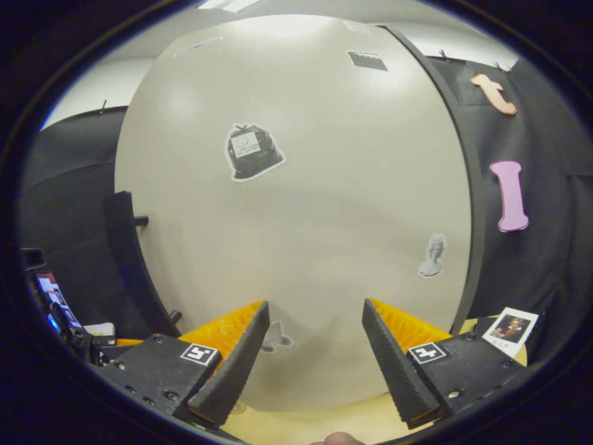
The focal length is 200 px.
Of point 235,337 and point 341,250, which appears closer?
point 235,337

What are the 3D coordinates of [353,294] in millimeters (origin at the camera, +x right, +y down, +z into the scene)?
(56, 81, 179)

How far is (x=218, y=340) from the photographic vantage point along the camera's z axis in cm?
8.5

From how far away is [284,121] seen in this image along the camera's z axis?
0.548 ft

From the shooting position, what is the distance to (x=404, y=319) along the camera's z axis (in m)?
0.100

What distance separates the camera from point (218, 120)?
0.165 m

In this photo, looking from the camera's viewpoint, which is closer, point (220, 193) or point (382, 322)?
point (382, 322)

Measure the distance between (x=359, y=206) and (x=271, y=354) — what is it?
0.690 feet

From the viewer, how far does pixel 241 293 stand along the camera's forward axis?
0.175m

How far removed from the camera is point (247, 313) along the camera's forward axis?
0.131 meters

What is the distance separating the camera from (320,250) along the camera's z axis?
0.574ft

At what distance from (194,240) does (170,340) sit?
0.387ft

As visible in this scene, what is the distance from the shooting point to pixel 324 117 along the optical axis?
6.60 inches

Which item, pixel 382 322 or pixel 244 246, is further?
pixel 244 246

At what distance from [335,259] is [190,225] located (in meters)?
0.142

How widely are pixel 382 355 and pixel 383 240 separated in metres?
0.122

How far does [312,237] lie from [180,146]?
0.171 metres

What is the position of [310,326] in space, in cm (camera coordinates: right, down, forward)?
(1.3, 12.2, 17.9)

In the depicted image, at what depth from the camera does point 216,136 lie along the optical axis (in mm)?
166

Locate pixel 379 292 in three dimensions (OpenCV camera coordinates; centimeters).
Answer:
(8.5, 8.2, 18.0)

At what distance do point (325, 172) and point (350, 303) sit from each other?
0.481 ft
